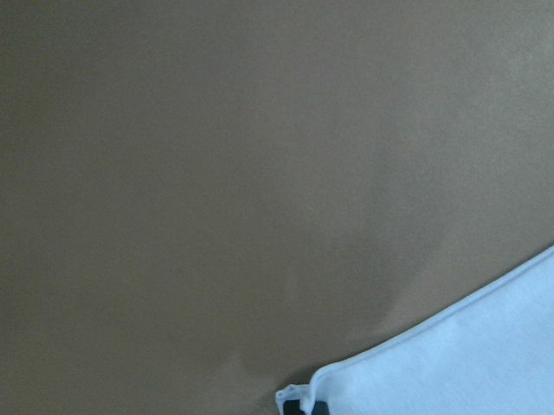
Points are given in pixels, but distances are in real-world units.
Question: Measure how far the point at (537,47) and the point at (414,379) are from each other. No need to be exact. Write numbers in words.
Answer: Fifteen centimetres

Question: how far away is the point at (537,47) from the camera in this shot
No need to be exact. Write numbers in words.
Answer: Seventeen centimetres

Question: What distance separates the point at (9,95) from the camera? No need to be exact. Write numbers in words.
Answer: Fifteen centimetres

